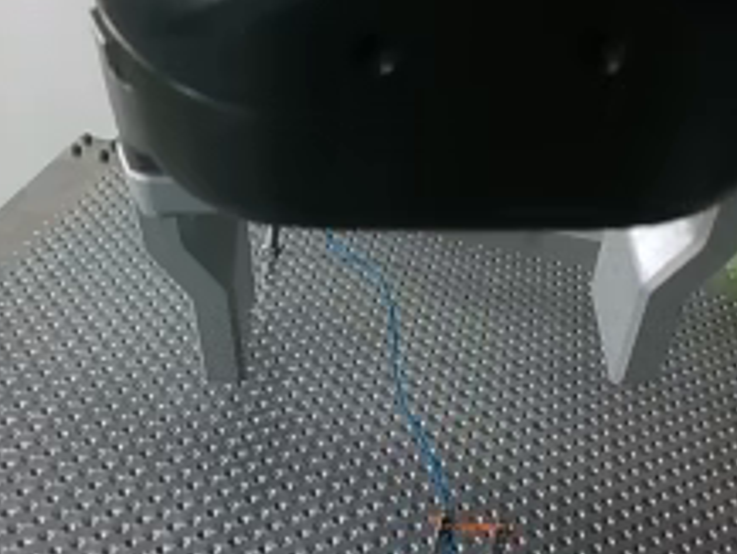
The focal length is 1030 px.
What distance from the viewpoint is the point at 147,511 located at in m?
0.656

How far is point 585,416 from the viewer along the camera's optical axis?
81.2 cm

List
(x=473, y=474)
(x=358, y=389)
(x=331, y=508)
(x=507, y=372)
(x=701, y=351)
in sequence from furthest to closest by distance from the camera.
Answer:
(x=701, y=351) > (x=507, y=372) > (x=358, y=389) > (x=473, y=474) > (x=331, y=508)

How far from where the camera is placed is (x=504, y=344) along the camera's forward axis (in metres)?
0.882

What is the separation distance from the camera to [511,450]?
762 mm

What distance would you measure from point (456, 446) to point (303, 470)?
0.119 meters

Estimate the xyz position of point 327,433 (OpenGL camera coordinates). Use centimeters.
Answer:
(-3.0, -11.4, -74.7)

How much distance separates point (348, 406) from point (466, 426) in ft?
0.300

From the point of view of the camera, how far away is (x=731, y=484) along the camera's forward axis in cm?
76.5

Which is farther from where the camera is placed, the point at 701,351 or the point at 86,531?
the point at 701,351

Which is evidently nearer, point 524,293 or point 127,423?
point 127,423

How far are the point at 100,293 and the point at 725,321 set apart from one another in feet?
1.874

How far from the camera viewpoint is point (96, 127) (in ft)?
5.396

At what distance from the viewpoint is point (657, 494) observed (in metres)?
0.743

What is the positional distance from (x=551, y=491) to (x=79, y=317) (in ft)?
1.292

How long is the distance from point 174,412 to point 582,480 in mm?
299

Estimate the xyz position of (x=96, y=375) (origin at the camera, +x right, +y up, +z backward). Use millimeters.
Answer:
(-203, -74, -767)

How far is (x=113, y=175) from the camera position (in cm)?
105.1

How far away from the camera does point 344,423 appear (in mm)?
760

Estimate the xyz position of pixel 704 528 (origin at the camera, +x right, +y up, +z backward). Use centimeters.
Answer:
(23.4, -17.5, -71.9)

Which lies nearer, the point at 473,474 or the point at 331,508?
the point at 331,508

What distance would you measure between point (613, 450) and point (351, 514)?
222mm

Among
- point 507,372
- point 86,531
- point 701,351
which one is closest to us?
point 86,531
